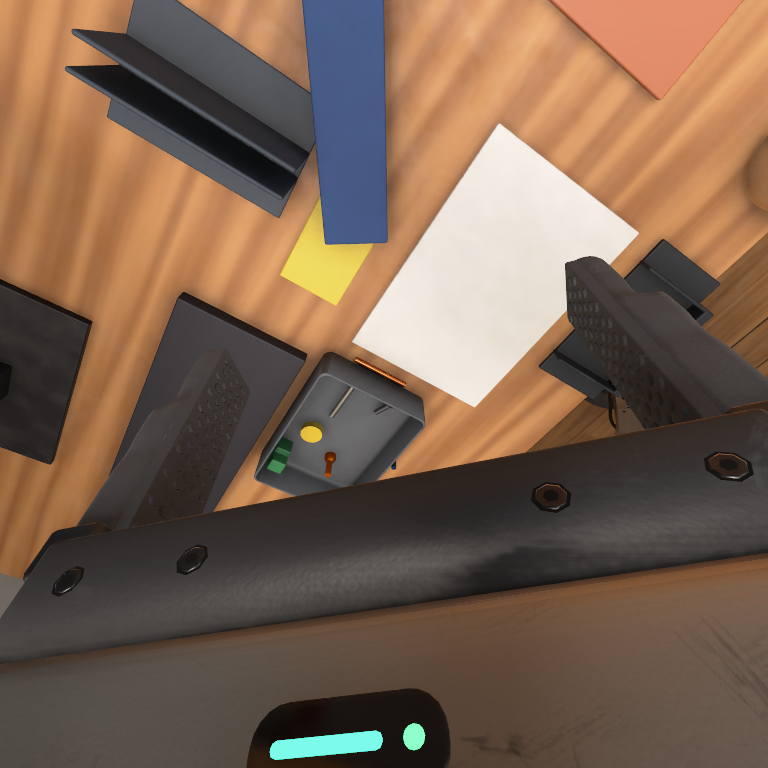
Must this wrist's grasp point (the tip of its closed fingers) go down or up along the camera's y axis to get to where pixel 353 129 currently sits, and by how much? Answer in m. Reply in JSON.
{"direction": "up", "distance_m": 0.195}

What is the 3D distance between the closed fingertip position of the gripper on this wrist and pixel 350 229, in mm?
306

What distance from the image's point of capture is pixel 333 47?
1.147ft

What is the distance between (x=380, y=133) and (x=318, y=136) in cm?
5.2

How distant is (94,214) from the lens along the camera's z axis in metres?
0.450

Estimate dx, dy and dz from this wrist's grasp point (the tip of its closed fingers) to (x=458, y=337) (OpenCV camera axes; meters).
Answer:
(0.082, -0.036, 0.369)

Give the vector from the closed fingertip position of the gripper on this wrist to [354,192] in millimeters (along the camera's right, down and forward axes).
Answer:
(-29, -154, 257)

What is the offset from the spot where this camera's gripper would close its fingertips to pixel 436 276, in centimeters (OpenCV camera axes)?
(5.2, -9.6, 32.7)

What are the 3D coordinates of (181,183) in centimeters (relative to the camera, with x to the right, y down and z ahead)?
(-19.1, -18.9, 43.3)

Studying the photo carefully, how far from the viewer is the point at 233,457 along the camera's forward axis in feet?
2.016

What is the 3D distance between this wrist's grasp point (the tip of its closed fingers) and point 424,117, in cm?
33.0

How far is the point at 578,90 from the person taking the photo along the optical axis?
0.387 metres

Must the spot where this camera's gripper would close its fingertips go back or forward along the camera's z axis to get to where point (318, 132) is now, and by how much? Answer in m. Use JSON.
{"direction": "forward", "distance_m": 0.230}

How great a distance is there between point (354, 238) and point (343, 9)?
0.168 m

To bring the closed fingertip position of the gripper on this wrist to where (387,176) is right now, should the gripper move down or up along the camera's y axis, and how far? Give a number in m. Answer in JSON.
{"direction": "up", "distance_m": 0.177}

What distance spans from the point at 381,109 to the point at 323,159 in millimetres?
62

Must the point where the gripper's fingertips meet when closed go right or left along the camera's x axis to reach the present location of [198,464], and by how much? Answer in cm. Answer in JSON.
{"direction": "left", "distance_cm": 5.3}

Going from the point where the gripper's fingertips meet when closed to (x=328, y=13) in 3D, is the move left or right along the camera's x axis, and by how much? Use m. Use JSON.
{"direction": "left", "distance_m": 0.044}

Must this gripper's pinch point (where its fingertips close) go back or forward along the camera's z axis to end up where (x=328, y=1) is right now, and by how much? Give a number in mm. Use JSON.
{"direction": "forward", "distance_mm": 182}

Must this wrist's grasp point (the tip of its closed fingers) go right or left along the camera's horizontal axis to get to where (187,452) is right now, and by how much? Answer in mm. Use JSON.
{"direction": "left", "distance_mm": 55}
